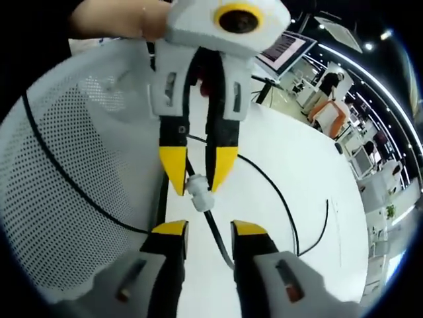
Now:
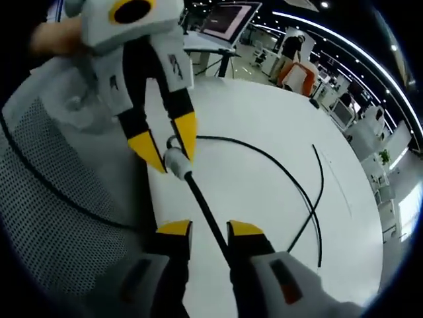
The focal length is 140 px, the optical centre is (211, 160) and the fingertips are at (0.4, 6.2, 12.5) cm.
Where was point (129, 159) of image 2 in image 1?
[154, 162]
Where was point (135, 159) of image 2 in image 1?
[160, 166]
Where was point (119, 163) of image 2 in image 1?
[143, 163]
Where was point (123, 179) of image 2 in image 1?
[143, 182]
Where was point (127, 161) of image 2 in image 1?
[151, 164]
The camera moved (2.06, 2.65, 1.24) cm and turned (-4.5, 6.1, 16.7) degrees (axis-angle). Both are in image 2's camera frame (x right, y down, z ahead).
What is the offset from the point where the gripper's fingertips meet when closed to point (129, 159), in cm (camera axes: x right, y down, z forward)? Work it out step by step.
Match in image 1: (154, 162)
Lens distortion: too large to triangulate
Depth by eye ~ 22.7 cm
Right of the camera ~ -15.4 cm
Down from the camera ~ -0.2 cm
Offset = (right, down, depth) - fingertips = (-15.4, -0.2, 22.7) - (0.4, 6.2, 12.5) = (-15.8, -6.4, 10.2) cm
Between the fingers? no
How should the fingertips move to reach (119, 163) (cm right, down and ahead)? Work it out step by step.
Match in image 1: (143, 163)
Lens distortion: too large to triangulate
Depth by eye ~ 20.8 cm
Right of the camera ~ -16.2 cm
Down from the camera ~ 0.7 cm
Offset = (right, down, depth) - fingertips = (-16.2, 0.7, 20.8) - (0.4, 6.2, 12.5) = (-16.6, -5.5, 8.3) cm
Between the fingers? no
